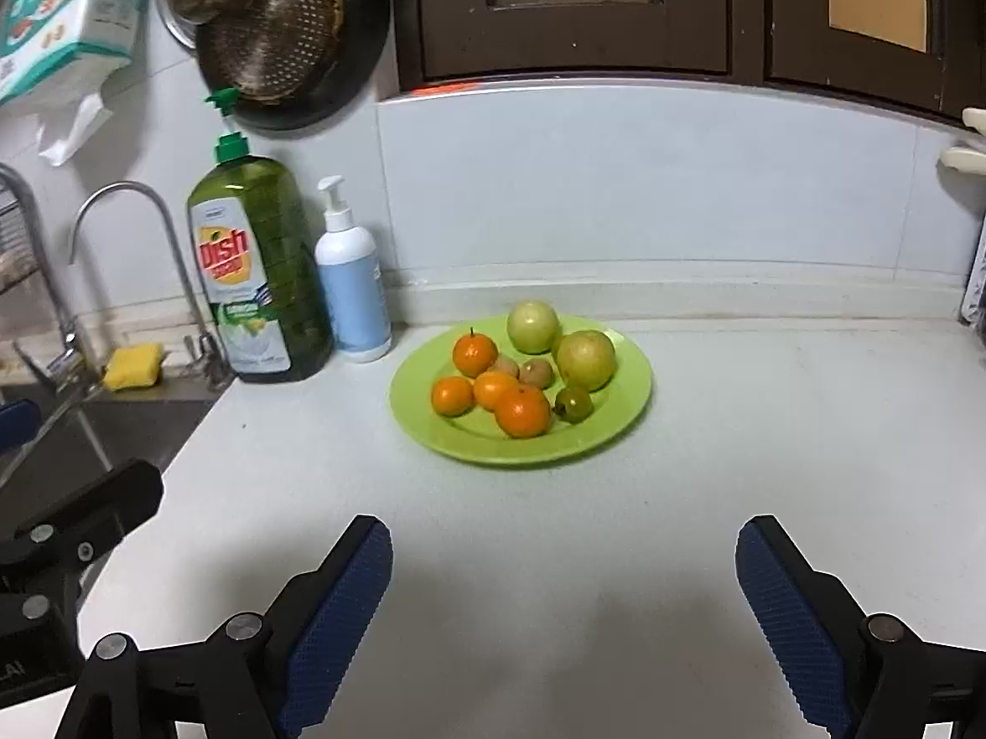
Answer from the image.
The left gripper takes the green soap bottle seen at (246, 214) and the right gripper takes the big orange seen at (521, 414), both held across their width. Which gripper is closed further, left arm or right arm?
Right arm.
To fill a windowsill from end to end, which would you need a smaller number of, the green soap bottle seen at (246, 214) or the big orange seen at (521, 414)?
The green soap bottle.
If the big orange seen at (521, 414) had been mistakenly moved to exactly where the green soap bottle seen at (246, 214) is, which way would it need to go back in the image, right or left?
Right.
Would the big orange seen at (521, 414) have to shift right in the image to move horizontally toward the green soap bottle seen at (246, 214)?
No.
